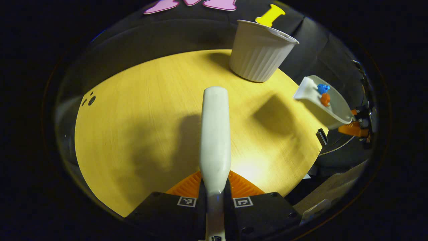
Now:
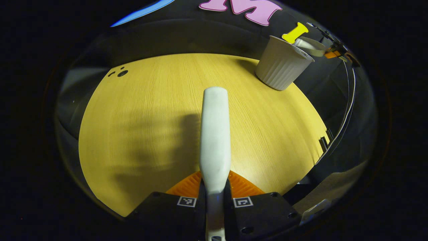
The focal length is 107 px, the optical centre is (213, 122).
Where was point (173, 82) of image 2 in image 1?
[136, 102]
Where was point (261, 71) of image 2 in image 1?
[235, 63]
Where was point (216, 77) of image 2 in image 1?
[181, 83]
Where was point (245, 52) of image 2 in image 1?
[215, 44]
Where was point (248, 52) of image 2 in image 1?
[218, 43]
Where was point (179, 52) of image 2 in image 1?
[142, 61]
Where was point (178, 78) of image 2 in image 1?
[141, 96]
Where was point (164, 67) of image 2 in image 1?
[127, 85]
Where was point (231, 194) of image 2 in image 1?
on the gripper
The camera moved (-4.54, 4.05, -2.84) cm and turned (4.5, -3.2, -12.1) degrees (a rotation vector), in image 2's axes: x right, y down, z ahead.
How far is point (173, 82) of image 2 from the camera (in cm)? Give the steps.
Same point in image 1: (136, 102)
Lens distortion: too large to triangulate
Depth ~ 21.8 cm
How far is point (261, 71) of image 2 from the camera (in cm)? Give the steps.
Same point in image 1: (235, 63)
Lens distortion: too large to triangulate
Depth ~ 27.7 cm
